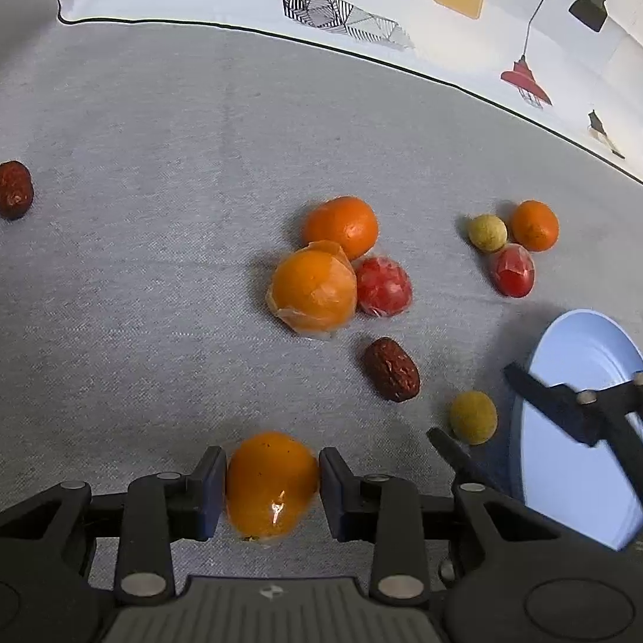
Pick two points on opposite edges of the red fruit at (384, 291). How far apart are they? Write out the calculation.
Real span ~ 3.0 cm
Edges: (383, 256), (386, 316)
Span in the image = sqrt((386 - 383)**2 + (316 - 256)**2) = 60 px
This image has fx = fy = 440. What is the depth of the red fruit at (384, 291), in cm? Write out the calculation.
Depth = focal length * real span / span in the image = 440 * 3.0 / 60 = 22.0 cm
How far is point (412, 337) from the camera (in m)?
0.234
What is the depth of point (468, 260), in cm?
26.3
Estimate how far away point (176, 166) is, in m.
0.221
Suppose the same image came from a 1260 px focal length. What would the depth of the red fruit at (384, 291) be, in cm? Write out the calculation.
Depth = focal length * real span / span in the image = 1260 * 3.0 / 60 = 63.0 cm
